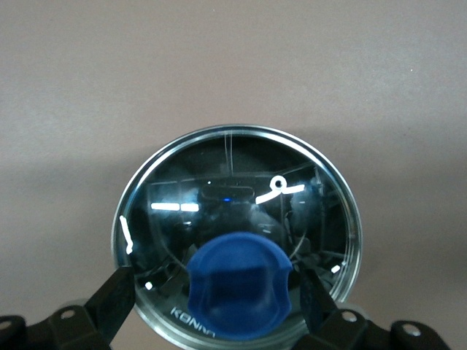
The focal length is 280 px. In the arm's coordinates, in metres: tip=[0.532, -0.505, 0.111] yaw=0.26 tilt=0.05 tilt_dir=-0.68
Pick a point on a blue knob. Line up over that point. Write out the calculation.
Blue knob: pixel (238, 271)
Spot straight below the gripper: (218, 284)
Offset right in the image ≈ 0.012 m
Offset up in the image ≈ 0.014 m
Image right, in the arm's axes = (cos(yaw), sin(yaw)) = (cos(0.26), sin(0.26)) = (0.966, 0.257)
Image up, in the arm's axes = (-sin(yaw), cos(yaw)) = (-0.257, 0.966)
Move = offset right * image right + offset up * image up = 0.012 * (0.966, 0.257) + 0.014 * (-0.257, 0.966) = (0.008, 0.017) m
Target = tip + move = (0.532, -0.505) + (0.008, 0.017) = (0.540, -0.488) m
Distance to move = sqrt(0.008^2 + 0.017^2) = 0.019 m
Lined up already (within 0.02 m)? 0.019 < 0.02, so yes
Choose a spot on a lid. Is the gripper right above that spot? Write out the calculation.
Lid: pixel (226, 180)
Spot straight below the gripper: (218, 284)
Offset right in the image ≈ 0.006 m
Offset up in the image ≈ 0.055 m
Image right, in the arm's axes = (cos(yaw), sin(yaw)) = (cos(0.26), sin(0.26)) = (0.966, 0.257)
Image up, in the arm's axes = (-sin(yaw), cos(yaw)) = (-0.257, 0.966)
Move = offset right * image right + offset up * image up = 0.006 * (0.966, 0.257) + 0.055 * (-0.257, 0.966) = (-0.008, 0.055) m
Target = tip + move = (0.532, -0.505) + (-0.008, 0.055) = (0.524, -0.450) m
Distance to move = sqrt((-0.008)^2 + 0.055^2) = 0.056 m
Lined up (within 0.02 m)? 0.056 >= 0.02, so no
